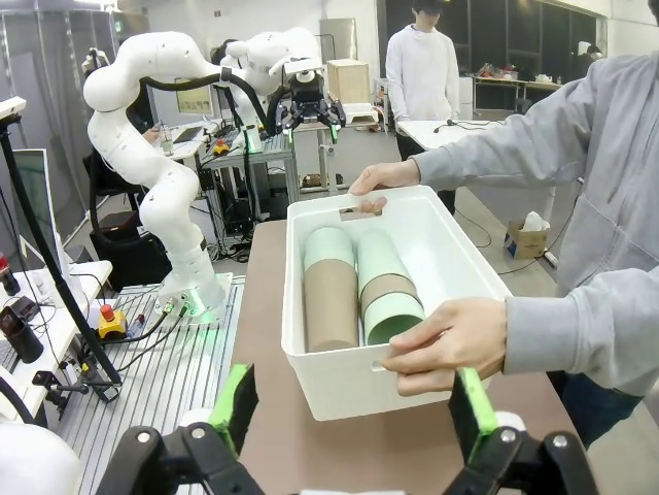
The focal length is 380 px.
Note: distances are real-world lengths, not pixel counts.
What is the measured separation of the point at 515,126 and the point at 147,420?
1013mm

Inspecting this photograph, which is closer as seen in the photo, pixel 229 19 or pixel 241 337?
pixel 241 337

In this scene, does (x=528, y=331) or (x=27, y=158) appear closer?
(x=528, y=331)

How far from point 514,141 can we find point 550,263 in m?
1.766

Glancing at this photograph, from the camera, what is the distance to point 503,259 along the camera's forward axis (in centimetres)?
211.0

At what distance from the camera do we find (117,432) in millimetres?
745

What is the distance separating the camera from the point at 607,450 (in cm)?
100.4

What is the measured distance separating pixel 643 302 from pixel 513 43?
17.920 feet

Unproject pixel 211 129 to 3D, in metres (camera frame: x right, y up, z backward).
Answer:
(-0.880, 1.049, -2.843)

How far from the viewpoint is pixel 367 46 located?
4284 mm

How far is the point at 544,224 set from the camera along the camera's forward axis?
1.920 meters

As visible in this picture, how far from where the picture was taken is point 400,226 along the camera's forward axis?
2.216 feet

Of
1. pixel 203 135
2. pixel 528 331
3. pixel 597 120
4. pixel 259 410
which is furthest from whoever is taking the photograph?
pixel 203 135

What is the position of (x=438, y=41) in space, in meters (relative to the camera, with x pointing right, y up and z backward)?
(0.618, 1.137, -1.679)

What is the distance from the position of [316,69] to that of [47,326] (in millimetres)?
1035

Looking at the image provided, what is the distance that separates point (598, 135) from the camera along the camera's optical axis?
46.1 centimetres

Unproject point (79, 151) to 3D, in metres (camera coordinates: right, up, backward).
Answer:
(-2.563, 1.150, -3.331)

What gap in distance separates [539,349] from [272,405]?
47.8cm

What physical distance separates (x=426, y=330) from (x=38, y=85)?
392.2cm

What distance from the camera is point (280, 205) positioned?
112.80 inches

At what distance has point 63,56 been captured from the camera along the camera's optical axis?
2851 mm

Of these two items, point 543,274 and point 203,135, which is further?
point 203,135

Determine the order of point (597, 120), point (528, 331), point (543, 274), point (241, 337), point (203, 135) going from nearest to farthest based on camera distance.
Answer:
point (528, 331)
point (597, 120)
point (241, 337)
point (543, 274)
point (203, 135)
